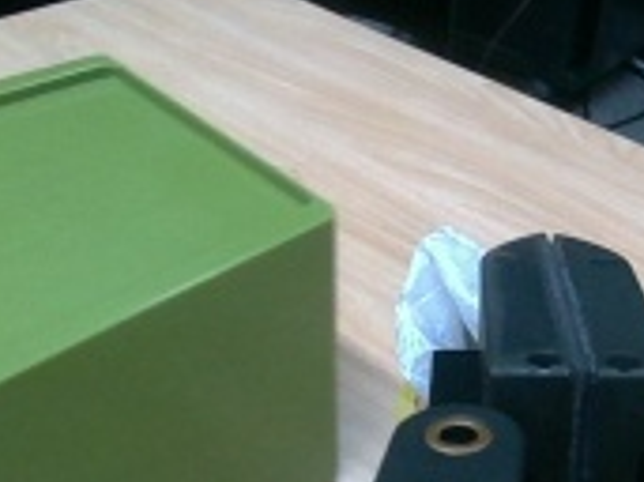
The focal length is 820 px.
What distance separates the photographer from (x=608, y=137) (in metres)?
0.534

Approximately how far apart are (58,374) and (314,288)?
78mm

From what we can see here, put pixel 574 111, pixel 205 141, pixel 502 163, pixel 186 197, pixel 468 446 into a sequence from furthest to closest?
1. pixel 574 111
2. pixel 502 163
3. pixel 205 141
4. pixel 186 197
5. pixel 468 446

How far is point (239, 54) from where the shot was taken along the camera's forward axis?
2.069 feet

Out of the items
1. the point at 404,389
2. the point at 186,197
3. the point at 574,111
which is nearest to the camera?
the point at 186,197

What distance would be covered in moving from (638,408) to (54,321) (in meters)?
0.165

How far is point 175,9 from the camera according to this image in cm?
69.7

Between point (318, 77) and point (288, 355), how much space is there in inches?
14.86

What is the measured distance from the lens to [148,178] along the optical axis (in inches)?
10.42

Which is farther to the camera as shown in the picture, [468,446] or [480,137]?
[480,137]

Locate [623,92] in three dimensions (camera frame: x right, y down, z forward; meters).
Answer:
(0.720, -0.359, 1.884)

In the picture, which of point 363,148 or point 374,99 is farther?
point 374,99

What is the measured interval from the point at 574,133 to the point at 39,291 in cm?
40.6

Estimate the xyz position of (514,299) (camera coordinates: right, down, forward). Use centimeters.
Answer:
(2.3, 0.7, 9.6)

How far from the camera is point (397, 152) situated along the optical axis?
517 mm

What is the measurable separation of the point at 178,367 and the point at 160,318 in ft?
0.062

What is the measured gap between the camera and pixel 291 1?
0.712 meters

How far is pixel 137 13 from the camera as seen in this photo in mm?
691

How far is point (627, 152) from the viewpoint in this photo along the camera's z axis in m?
0.516

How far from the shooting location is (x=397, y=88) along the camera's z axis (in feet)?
1.934

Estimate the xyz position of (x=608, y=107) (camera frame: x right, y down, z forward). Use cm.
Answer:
(65.6, -30.9, 181.3)

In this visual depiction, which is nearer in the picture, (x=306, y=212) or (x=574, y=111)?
(x=306, y=212)

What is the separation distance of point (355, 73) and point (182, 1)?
185mm
